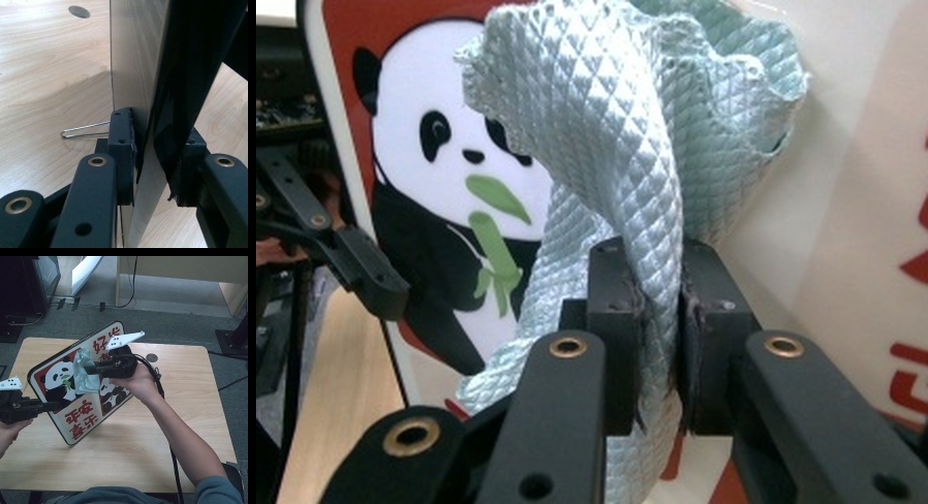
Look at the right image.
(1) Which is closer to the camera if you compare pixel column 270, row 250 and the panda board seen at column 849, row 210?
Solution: the panda board seen at column 849, row 210
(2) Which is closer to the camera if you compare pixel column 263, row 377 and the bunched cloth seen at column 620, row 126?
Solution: the bunched cloth seen at column 620, row 126
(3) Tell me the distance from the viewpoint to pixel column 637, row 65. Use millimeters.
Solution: 74 millimeters
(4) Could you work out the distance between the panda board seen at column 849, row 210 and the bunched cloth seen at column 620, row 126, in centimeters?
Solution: 4.9 centimeters
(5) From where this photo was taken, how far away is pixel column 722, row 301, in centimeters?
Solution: 7.4 centimeters
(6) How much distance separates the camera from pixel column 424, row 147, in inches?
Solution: 5.8 inches
